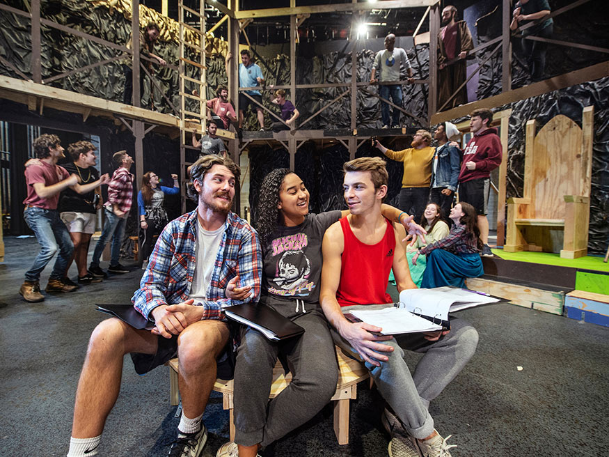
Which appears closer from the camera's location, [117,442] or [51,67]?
[117,442]

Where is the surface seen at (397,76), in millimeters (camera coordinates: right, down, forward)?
(2195, -3607, 7262)

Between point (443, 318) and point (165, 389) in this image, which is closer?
point (443, 318)

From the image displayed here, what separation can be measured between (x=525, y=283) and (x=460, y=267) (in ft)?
2.90

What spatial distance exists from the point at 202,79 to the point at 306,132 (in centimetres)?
278

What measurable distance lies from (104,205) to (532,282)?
272 inches

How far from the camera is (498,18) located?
275 inches

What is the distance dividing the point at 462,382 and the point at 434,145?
18.4 feet

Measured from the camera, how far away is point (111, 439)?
1.61 metres

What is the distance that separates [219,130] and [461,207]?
223 inches

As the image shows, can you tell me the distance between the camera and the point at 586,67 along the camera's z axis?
4.42 m

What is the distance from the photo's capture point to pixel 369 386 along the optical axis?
2.10 metres

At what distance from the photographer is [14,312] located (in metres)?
3.63

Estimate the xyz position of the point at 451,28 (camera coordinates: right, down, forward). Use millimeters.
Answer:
(3104, -4215, 6473)

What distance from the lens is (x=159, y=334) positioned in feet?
4.86

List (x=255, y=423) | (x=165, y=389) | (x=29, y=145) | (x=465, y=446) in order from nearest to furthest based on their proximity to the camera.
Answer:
(x=255, y=423) → (x=465, y=446) → (x=165, y=389) → (x=29, y=145)

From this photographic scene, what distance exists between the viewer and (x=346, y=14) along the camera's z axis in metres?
8.96

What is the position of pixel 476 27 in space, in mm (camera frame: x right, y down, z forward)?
(4033, -4711, 7184)

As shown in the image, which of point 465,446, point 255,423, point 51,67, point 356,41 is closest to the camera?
point 255,423

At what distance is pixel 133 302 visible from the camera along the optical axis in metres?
1.59

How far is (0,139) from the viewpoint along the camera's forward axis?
4496 millimetres

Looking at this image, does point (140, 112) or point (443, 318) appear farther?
point (140, 112)

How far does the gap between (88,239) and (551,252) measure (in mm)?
7454
